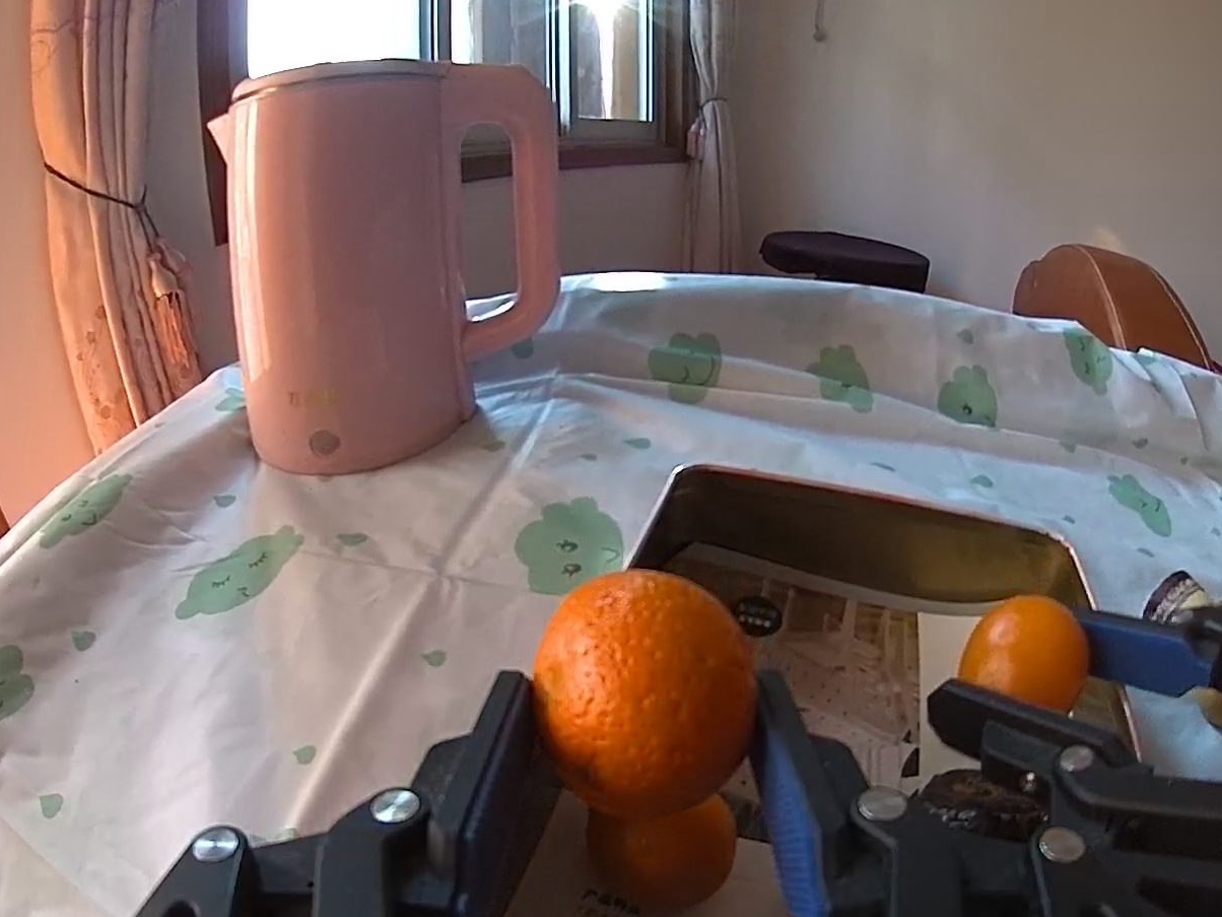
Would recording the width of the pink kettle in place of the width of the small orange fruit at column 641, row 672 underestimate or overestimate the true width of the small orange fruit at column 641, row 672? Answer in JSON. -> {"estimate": "overestimate"}
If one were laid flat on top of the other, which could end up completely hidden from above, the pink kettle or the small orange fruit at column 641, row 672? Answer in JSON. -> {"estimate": "the small orange fruit"}
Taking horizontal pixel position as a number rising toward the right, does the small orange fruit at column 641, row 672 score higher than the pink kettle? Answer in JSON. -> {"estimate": "yes"}
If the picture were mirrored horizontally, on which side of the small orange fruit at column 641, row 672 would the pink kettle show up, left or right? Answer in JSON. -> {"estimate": "right"}
